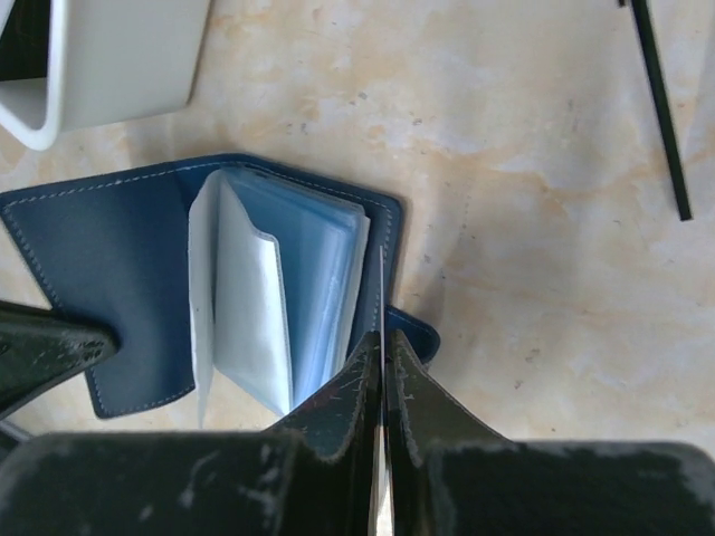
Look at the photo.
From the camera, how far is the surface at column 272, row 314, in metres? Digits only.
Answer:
0.191
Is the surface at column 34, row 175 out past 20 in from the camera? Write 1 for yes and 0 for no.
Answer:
0
